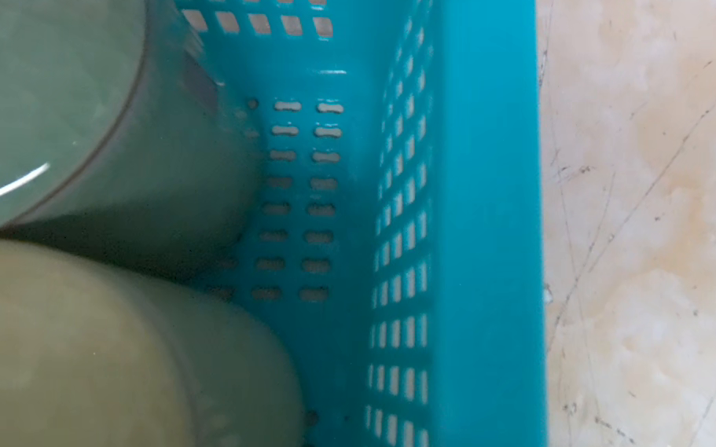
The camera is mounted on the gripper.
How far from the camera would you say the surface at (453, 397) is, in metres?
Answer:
0.07 m.
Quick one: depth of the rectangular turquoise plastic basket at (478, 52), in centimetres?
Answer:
8 cm.
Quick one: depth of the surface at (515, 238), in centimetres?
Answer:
8 cm.
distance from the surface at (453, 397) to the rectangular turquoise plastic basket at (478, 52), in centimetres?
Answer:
5 cm.
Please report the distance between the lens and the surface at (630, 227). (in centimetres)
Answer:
17 cm.
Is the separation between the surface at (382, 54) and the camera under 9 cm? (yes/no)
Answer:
No.
